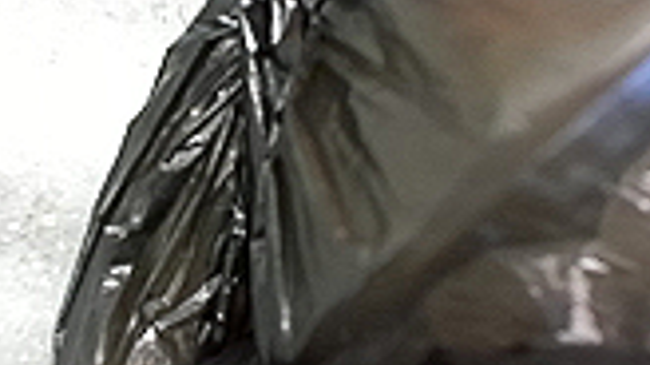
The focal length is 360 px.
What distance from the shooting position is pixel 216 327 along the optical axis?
0.416 ft

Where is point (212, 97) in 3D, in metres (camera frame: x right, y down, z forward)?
(-0.046, -0.034, 0.145)

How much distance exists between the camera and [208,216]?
0.448 ft

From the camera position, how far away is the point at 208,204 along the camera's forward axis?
13.7 centimetres

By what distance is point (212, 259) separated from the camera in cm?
13.3

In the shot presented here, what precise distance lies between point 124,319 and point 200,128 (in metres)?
0.074

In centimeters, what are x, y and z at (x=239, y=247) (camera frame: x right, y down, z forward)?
(-3.2, 2.4, 13.4)

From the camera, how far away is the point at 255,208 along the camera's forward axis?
0.393 ft

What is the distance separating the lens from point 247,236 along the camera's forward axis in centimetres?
13.3

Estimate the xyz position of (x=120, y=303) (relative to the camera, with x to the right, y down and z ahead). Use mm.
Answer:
(-72, 43, 126)

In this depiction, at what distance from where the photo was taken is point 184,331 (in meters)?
0.126

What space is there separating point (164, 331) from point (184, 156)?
0.209ft

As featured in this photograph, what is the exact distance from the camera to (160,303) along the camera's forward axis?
127 mm

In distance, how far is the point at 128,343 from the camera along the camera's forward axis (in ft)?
0.404

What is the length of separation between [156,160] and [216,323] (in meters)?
0.066
